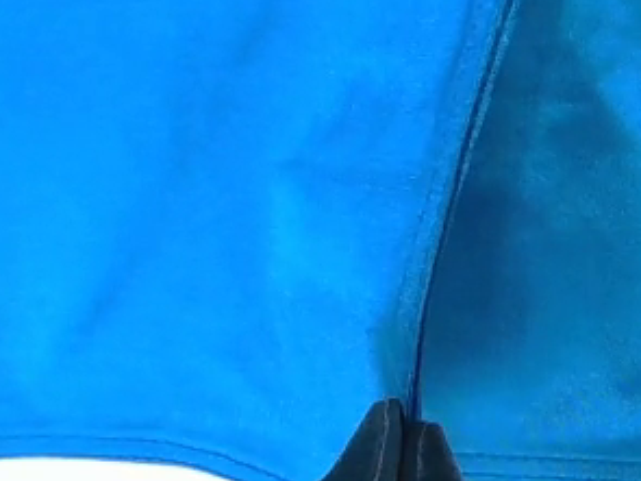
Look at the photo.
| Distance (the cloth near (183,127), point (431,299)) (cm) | 6.6 |
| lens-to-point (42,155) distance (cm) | 20.9 |
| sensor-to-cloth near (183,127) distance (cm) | 19.7 |
